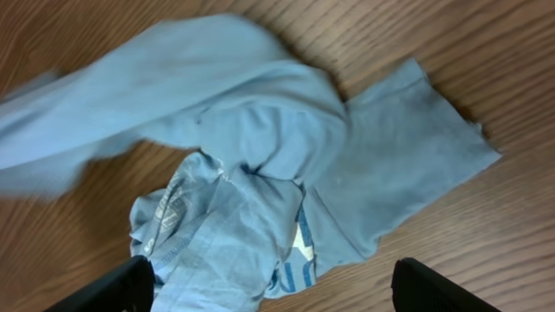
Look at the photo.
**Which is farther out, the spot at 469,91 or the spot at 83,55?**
The spot at 83,55 is further away.

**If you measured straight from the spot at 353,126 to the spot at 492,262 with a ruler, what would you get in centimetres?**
Roughly 15.4 cm.

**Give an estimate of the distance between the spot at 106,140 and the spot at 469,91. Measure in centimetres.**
Straight line: 31.2 cm.

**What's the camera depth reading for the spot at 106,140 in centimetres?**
I'd say 30.4 cm.

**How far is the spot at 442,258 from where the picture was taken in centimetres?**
The depth is 25.9 cm.

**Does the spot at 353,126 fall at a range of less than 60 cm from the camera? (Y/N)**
Y

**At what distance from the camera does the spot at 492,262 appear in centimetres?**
Roughly 24.8 cm.

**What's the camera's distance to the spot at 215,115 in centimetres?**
Around 24.4 cm.

